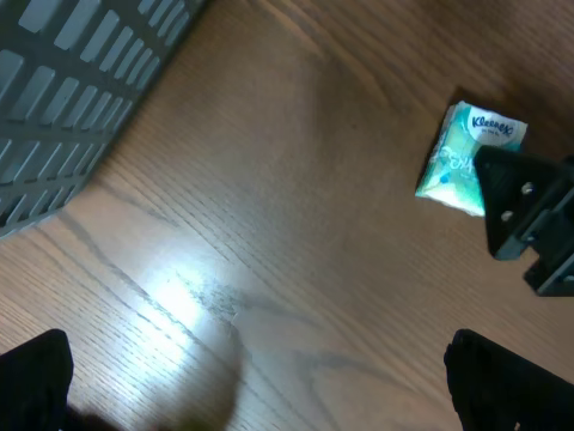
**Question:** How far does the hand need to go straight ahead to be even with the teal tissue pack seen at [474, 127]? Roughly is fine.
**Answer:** Looks like 0.21 m.

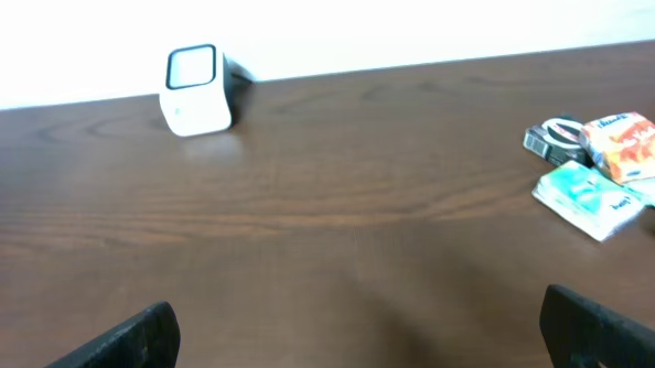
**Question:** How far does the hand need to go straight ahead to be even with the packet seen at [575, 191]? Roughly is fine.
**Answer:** Looks like 0.22 m.

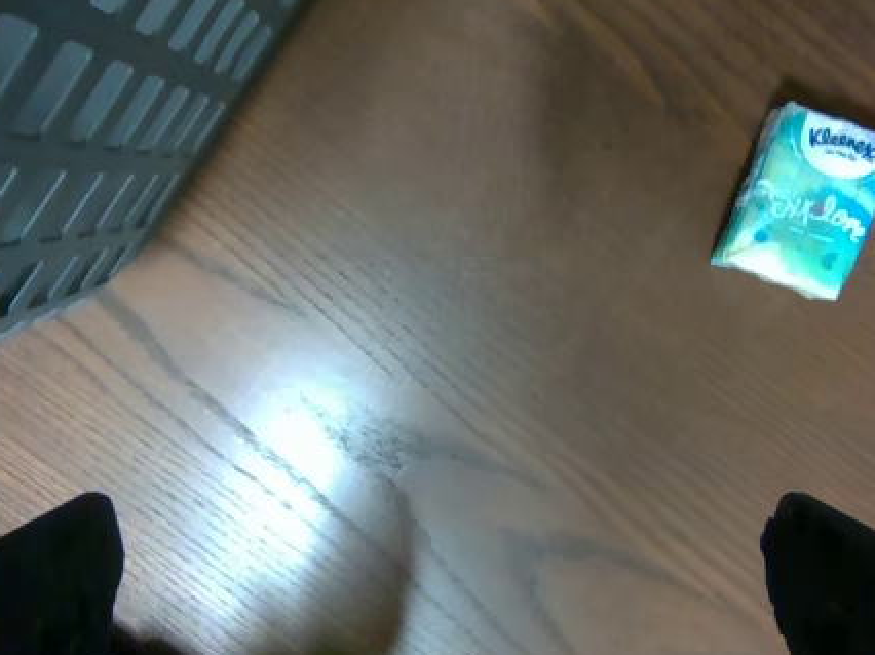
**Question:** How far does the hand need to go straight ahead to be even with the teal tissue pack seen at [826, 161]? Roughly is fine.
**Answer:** Looks like 0.21 m.

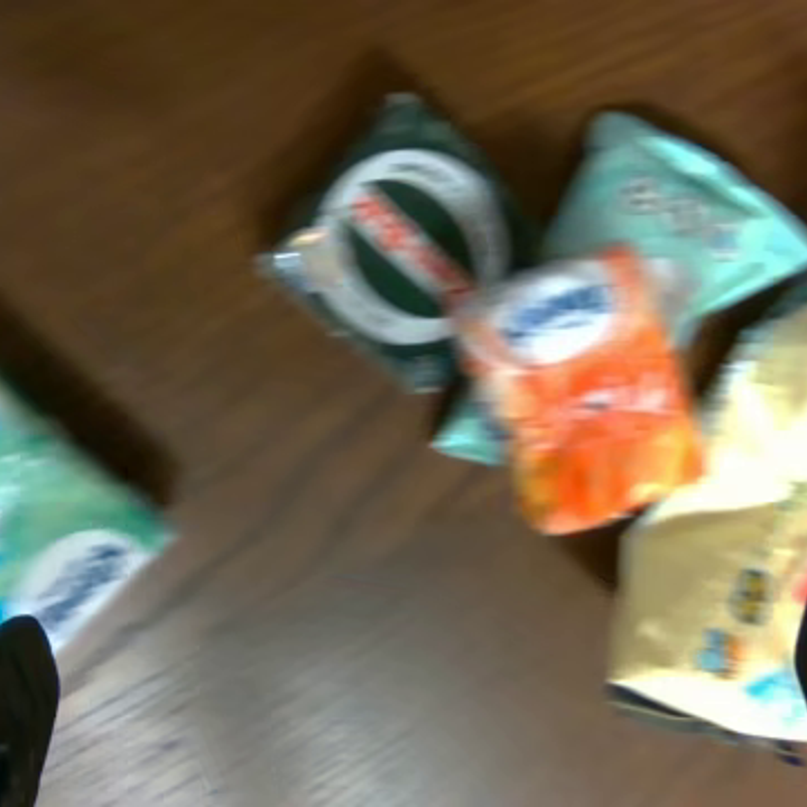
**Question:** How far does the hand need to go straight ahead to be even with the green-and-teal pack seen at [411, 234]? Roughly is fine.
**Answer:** Looks like 0.14 m.

